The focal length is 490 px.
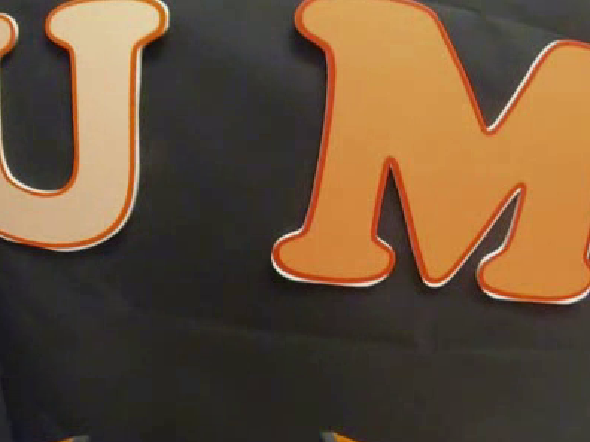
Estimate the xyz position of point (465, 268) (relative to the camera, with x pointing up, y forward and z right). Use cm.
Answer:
(-5.1, 46.1, 17.5)

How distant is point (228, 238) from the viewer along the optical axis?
1.510 feet

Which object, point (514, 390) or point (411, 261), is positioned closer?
point (411, 261)

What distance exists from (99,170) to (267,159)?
0.561ft

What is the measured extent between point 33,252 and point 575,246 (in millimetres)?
607

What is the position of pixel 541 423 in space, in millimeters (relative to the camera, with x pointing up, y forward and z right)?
(-292, 527, 349)

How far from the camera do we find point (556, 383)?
50.8 centimetres

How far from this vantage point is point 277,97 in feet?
1.370

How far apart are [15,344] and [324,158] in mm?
490

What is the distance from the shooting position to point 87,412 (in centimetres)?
55.2

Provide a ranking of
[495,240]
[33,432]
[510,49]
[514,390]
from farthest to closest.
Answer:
1. [33,432]
2. [514,390]
3. [495,240]
4. [510,49]

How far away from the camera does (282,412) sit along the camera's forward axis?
1.721 feet

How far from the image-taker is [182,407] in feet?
1.740

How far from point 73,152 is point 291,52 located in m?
0.245

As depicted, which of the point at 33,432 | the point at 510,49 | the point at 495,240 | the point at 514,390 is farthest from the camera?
the point at 33,432

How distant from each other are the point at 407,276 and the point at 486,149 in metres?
0.160

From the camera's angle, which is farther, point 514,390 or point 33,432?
point 33,432

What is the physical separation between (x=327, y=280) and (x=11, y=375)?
1.650 ft

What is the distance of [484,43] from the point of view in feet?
1.303

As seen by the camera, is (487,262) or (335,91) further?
(487,262)

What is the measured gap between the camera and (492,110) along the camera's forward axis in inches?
16.30

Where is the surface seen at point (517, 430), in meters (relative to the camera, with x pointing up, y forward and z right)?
(-0.302, 0.530, 0.313)

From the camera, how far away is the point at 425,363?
0.498 m
